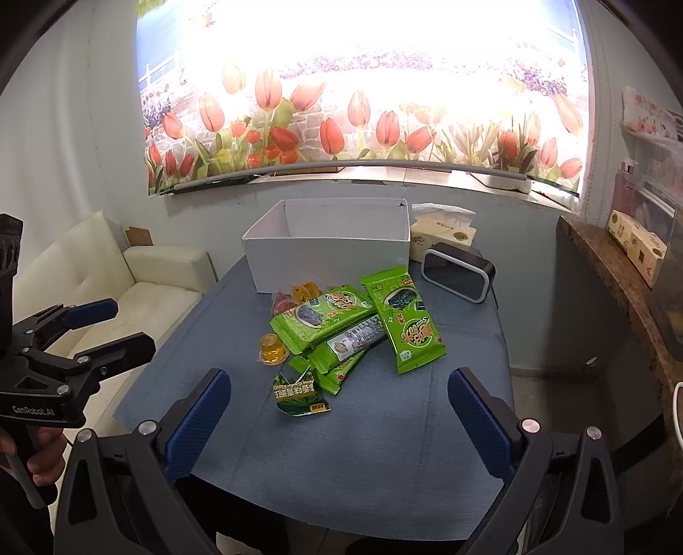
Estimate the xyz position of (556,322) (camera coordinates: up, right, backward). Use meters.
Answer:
(-0.099, 0.791, -0.699)

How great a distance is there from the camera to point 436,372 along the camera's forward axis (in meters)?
0.331

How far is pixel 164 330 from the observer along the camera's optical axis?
0.818m

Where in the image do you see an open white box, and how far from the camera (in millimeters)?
(328, 252), 414 millimeters

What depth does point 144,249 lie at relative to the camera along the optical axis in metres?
1.044

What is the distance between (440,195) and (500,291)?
0.361 metres

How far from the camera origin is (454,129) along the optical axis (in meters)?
0.506

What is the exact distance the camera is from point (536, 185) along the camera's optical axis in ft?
1.897

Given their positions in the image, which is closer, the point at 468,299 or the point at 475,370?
the point at 475,370

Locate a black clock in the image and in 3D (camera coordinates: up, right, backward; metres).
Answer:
(459, 278), at (0.030, 0.218, -0.432)

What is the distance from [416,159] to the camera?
58.1 cm

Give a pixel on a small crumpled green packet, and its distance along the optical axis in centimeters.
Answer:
(298,392), 29.5 centimeters

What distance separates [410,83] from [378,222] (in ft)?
1.201

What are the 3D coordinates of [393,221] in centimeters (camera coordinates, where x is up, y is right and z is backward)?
(16.6, 12.6, -56.2)

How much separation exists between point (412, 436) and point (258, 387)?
0.210m

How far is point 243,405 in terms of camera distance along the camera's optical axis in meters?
0.312

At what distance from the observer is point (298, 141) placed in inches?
23.82

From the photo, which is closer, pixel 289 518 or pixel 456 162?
pixel 289 518

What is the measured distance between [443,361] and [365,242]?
0.210 meters

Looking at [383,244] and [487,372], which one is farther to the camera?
[383,244]

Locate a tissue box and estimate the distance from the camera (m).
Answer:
(444, 233), 0.484 m
